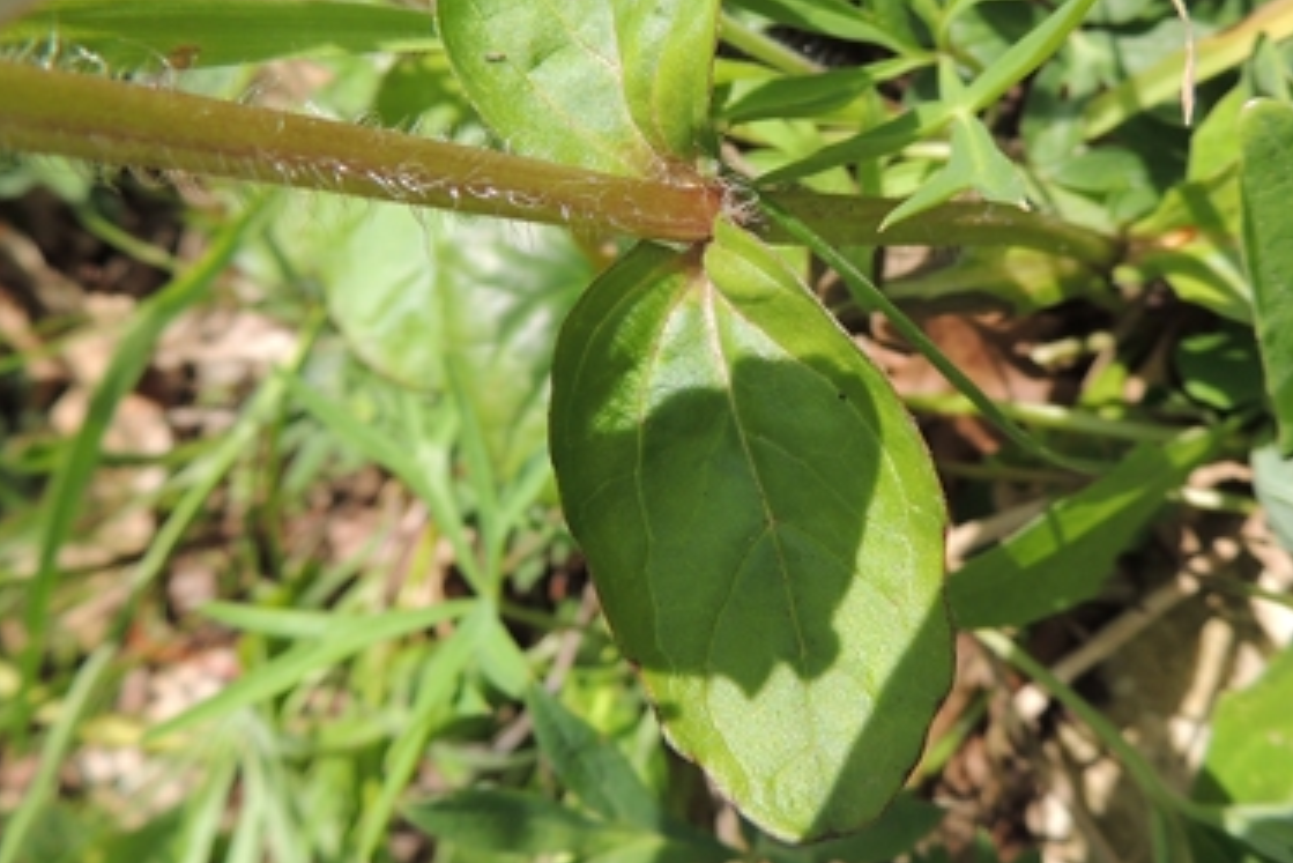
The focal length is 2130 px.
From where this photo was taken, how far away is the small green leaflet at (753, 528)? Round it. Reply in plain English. It's about 4 inches away.
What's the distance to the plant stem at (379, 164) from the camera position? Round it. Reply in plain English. It's about 4 inches away.
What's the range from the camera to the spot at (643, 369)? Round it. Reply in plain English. That's 4 inches.
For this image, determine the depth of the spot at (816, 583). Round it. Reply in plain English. Close to 4 inches.
